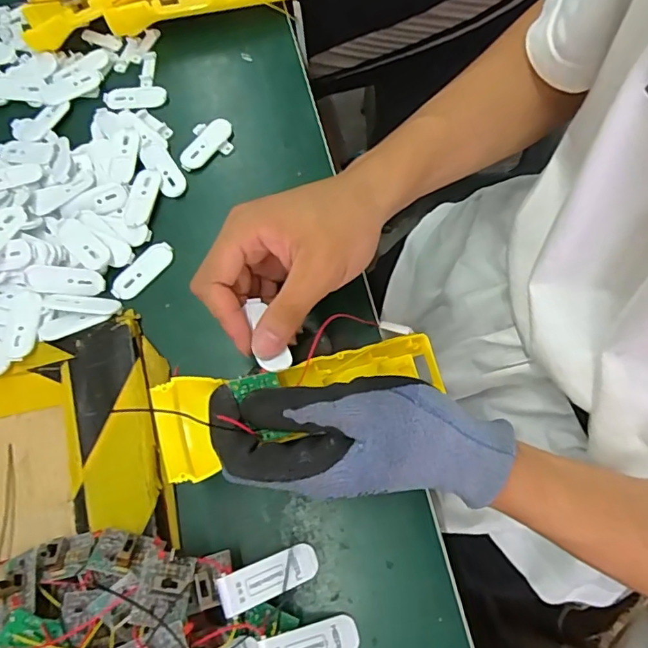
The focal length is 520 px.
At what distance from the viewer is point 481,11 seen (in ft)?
2.028

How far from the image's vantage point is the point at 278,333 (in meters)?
0.279

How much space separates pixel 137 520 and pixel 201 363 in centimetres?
10.2

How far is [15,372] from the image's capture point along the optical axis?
329mm

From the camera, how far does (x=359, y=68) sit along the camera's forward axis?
636 millimetres

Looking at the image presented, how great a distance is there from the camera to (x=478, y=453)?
264 millimetres

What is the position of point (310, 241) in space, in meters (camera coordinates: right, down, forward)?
(-0.008, -0.045, 0.284)

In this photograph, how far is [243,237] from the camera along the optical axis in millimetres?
278

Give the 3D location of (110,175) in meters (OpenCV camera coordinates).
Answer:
(-0.156, -0.109, 0.378)

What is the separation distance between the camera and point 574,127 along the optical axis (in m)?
0.337

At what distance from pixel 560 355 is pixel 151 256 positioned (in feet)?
0.932

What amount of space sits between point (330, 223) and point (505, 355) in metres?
0.179

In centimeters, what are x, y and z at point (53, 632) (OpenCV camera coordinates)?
(-13.5, 15.4, 25.8)

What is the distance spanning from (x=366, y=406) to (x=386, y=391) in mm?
13

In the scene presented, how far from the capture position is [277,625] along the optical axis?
0.913 feet

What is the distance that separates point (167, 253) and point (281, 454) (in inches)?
7.28

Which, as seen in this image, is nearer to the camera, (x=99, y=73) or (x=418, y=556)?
(x=418, y=556)

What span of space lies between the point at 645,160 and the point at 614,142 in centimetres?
1.8

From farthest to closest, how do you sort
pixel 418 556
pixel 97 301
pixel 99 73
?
pixel 99 73
pixel 97 301
pixel 418 556

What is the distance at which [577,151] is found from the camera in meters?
0.330

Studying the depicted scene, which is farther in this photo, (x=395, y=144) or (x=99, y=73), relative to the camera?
(x=99, y=73)

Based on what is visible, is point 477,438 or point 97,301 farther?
point 97,301

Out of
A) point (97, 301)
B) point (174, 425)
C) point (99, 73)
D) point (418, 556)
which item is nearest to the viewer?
point (174, 425)
